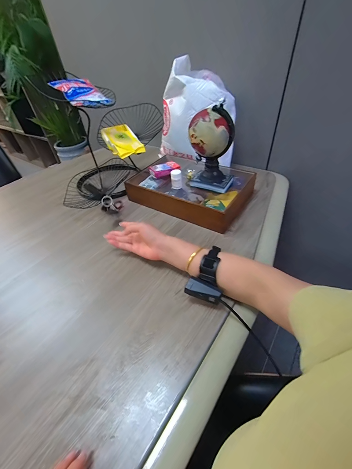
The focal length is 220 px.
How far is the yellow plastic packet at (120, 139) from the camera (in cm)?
74.5
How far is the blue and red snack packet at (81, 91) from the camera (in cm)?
68.1
